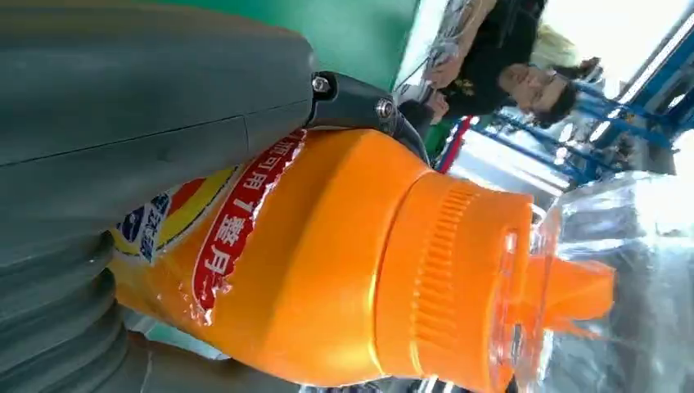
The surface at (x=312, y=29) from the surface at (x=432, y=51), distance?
Approx. 63 cm.

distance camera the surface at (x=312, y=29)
Approx. 50 cm.

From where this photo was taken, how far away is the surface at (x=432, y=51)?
Approx. 102 cm.

